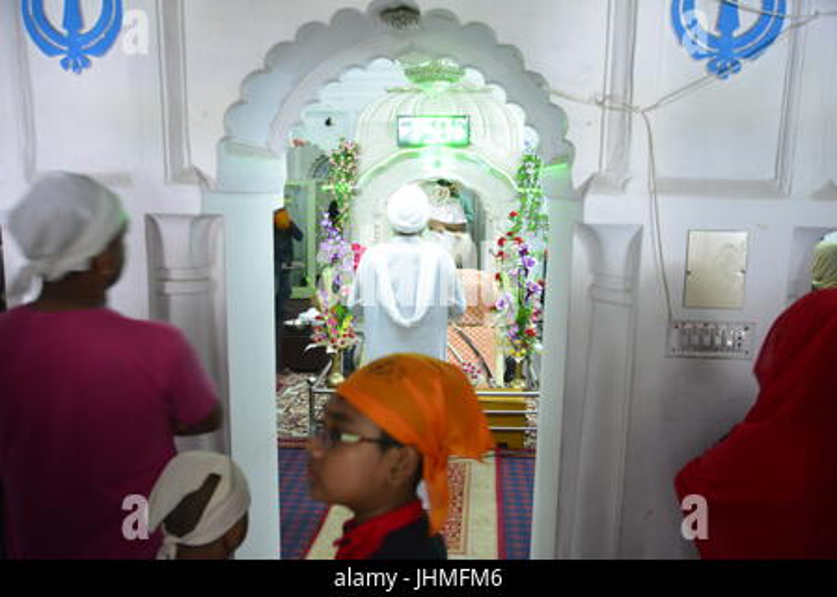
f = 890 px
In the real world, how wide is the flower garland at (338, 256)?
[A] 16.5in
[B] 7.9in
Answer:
[B] 7.9in
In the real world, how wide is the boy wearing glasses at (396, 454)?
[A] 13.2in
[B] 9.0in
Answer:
[A] 13.2in
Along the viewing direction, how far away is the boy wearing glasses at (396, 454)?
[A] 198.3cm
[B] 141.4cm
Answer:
[B] 141.4cm
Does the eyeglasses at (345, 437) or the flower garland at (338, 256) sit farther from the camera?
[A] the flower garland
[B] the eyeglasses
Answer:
[A] the flower garland
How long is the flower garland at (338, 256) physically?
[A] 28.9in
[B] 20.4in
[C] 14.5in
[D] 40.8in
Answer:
[D] 40.8in
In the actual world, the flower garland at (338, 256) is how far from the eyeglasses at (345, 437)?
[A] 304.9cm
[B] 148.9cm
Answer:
[A] 304.9cm
